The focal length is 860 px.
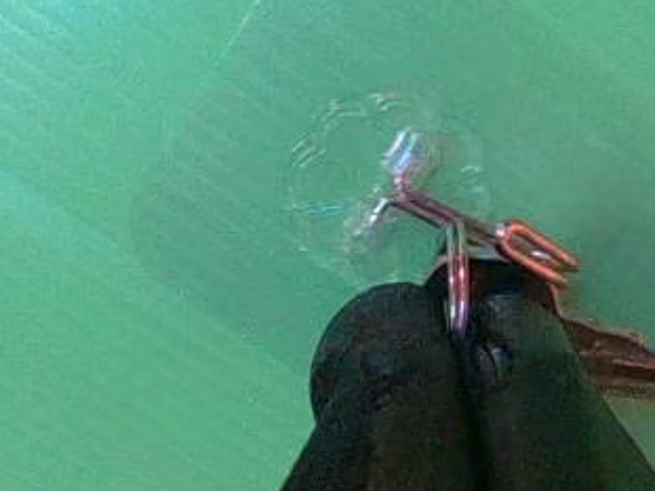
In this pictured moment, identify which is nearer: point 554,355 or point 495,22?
point 554,355

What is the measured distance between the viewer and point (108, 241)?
0.402 ft

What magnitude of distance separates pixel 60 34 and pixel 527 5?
63 mm

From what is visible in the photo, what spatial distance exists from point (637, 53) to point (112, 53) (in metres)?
0.069

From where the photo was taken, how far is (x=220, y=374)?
12.3 cm

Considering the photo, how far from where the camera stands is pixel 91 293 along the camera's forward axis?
0.124 meters

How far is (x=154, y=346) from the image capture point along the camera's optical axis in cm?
12.4

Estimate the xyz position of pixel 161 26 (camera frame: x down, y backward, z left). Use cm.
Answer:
(-2.9, -11.7, 2.2)

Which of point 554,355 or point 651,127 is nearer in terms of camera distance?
point 554,355

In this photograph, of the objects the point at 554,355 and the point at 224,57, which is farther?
the point at 224,57

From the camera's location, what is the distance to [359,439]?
68 millimetres

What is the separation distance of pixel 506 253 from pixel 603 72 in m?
0.026

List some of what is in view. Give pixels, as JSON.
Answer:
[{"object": "copper key ring", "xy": [540, 260]}, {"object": "clear hook", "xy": [401, 169]}]

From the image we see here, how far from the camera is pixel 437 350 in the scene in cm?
8.1

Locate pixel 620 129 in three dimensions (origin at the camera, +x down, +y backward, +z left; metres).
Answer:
(-0.015, -0.109, -0.038)

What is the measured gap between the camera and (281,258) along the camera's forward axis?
0.389ft

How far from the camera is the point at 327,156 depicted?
0.377 ft

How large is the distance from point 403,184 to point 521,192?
1.5 cm
